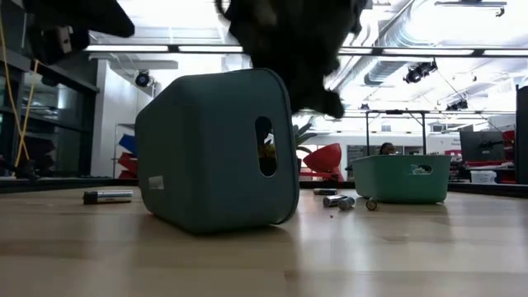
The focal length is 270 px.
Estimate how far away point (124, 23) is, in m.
0.224
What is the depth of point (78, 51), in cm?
30.0
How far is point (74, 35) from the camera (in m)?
0.303
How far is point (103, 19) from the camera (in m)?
0.219
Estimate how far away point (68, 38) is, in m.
0.283
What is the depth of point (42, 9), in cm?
21.9
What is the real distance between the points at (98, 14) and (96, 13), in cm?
0.2
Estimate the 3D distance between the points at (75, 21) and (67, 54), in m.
0.084
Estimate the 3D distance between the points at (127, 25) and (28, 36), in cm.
10.9
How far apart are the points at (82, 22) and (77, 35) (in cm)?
10.3
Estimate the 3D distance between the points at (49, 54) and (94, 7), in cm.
11.5
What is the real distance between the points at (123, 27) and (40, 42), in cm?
10.1
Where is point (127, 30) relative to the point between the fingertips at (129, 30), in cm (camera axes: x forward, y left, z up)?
-0.4, 0.0, -0.2
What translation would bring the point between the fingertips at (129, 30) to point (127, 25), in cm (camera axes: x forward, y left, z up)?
-0.4, -0.1, 0.2
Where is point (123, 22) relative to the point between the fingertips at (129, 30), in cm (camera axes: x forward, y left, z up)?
-0.6, 0.2, 0.4
